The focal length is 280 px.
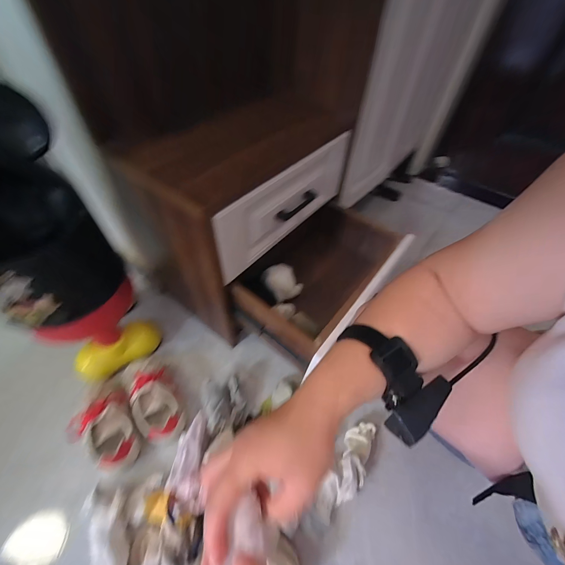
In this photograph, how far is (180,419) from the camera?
0.58 meters

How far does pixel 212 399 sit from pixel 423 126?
1360 millimetres

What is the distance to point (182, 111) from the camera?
68.6 cm

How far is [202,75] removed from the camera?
0.60 meters

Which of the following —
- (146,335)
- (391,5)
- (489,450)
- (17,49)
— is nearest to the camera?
(489,450)

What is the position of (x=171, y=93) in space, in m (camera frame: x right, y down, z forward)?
(-0.252, -0.430, 0.629)

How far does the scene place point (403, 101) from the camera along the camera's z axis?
102.5 centimetres

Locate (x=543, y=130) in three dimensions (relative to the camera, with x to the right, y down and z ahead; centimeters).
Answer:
(109.9, -64.0, 116.3)

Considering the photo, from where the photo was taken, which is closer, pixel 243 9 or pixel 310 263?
pixel 243 9

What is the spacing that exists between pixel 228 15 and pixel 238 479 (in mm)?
645

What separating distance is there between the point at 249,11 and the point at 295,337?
0.53m

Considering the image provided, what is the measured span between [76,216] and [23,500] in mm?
584

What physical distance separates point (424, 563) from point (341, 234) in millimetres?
687

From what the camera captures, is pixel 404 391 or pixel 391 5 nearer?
pixel 404 391

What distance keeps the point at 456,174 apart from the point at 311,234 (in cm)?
132.2

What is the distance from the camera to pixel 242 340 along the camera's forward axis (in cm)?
74.9

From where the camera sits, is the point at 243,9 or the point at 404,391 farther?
the point at 243,9

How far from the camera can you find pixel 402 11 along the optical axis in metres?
0.61

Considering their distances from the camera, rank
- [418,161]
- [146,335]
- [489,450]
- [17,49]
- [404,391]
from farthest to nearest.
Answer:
1. [418,161]
2. [146,335]
3. [17,49]
4. [489,450]
5. [404,391]

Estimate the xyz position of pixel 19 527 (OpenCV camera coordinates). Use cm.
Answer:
(-50.1, 46.8, 52.8)

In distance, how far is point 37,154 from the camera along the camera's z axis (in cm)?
39.0

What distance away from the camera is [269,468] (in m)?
0.22

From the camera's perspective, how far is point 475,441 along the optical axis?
1.158 ft
